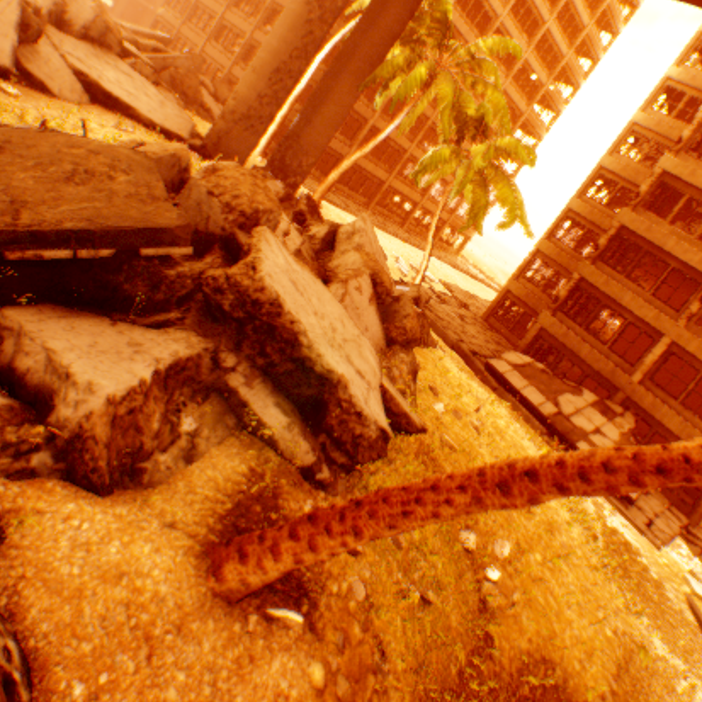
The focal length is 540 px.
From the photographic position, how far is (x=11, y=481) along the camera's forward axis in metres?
5.00

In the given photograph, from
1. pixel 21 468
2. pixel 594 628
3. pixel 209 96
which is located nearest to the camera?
pixel 21 468

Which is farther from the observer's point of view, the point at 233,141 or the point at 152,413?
the point at 233,141

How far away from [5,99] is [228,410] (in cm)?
1121

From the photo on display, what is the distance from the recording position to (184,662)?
4.93 m

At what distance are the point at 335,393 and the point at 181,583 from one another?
279 centimetres

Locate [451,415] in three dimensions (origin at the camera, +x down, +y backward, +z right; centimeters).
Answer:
(147, -1307, 246)

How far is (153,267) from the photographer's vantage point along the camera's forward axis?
7.88 m

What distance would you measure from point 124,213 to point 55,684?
3996 millimetres

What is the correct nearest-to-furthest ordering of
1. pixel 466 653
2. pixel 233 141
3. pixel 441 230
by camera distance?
pixel 466 653 → pixel 233 141 → pixel 441 230

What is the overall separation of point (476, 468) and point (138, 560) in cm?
285

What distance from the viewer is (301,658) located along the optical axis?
5.84 meters

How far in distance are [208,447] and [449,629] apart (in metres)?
4.37

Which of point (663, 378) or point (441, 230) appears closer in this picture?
point (663, 378)

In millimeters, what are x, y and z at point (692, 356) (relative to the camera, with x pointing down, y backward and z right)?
(212, -21024, 14157)

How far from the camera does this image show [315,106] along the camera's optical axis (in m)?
21.2

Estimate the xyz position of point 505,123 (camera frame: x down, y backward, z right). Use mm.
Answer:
(-9619, -21214, 6532)

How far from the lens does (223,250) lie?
8667mm

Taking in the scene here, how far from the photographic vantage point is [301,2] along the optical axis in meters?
18.1

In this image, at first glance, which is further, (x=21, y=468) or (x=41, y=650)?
(x=21, y=468)

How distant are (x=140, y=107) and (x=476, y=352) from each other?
52.5 ft

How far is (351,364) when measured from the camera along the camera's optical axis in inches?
301

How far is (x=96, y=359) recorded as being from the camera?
569cm
